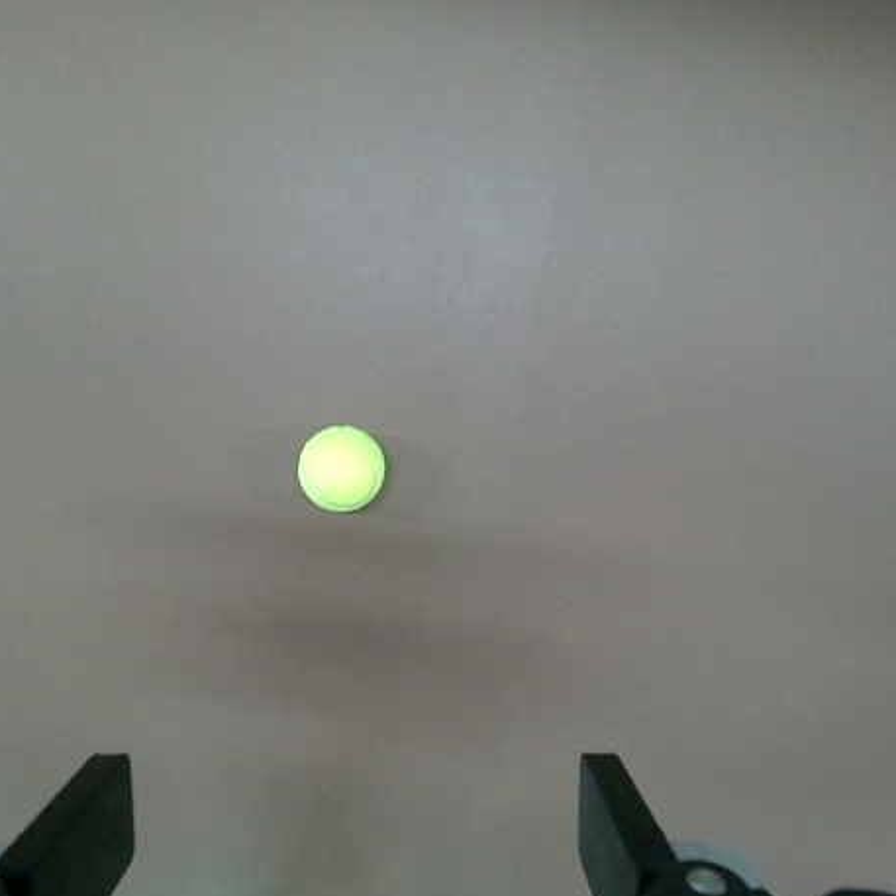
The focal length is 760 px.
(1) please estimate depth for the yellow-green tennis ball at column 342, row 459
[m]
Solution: Close to 0.561 meters.
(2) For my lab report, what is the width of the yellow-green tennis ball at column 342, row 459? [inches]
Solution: Close to 2.5 inches.
